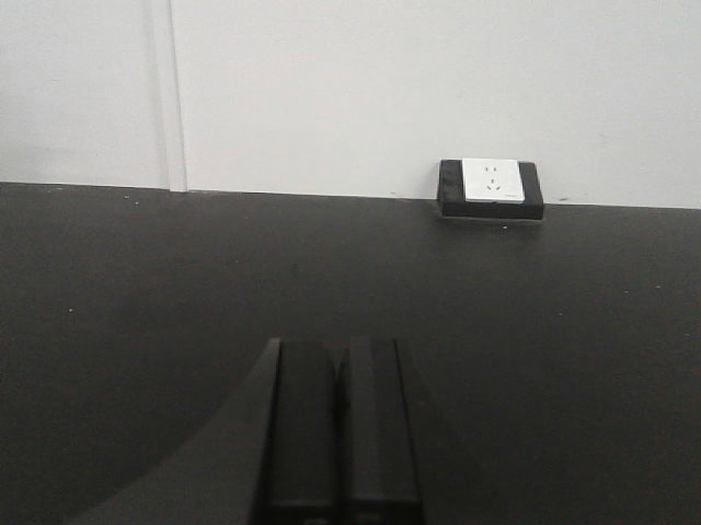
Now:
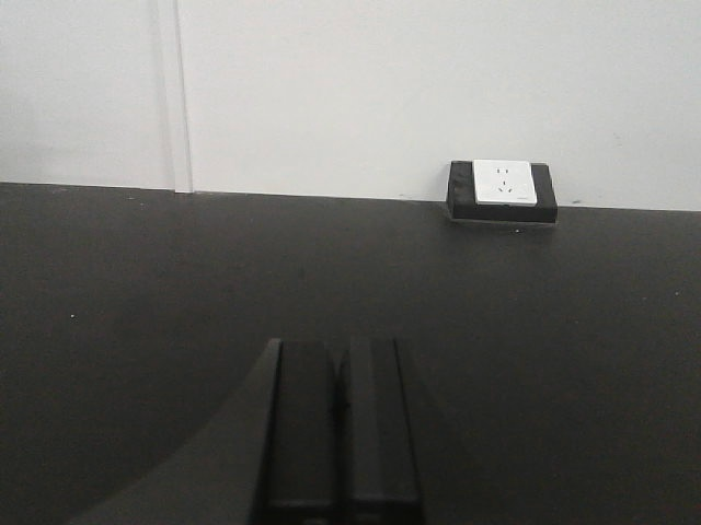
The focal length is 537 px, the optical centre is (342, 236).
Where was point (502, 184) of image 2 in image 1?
[490, 182]
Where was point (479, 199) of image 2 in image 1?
[468, 197]
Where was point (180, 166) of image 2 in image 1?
[174, 165]
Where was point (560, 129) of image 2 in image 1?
[547, 128]
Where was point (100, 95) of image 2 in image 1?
[94, 95]
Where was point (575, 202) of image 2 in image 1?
[562, 200]
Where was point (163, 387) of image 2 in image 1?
[161, 378]
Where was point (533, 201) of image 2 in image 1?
[521, 199]
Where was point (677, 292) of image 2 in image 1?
[659, 286]
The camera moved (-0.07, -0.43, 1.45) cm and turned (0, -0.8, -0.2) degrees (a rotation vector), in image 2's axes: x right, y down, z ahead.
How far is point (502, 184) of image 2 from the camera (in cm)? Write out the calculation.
In image 1: (490, 182)
Lens distortion: small
With the camera's turn undone = (490, 182) rotated by (0, 0.8, 0.2) degrees = (498, 182)
Disparity in x = 498 − 502 = -4 px, too small to triangulate
Depth by eye ≈ 78.9 cm
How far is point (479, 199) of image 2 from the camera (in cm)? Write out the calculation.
In image 1: (468, 197)
Lens distortion: small
With the camera's turn undone = (468, 197) rotated by (0, 0.8, 0.2) degrees = (476, 197)
Disparity in x = 476 − 479 = -3 px, too small to triangulate
Depth by eye ≈ 77.3 cm
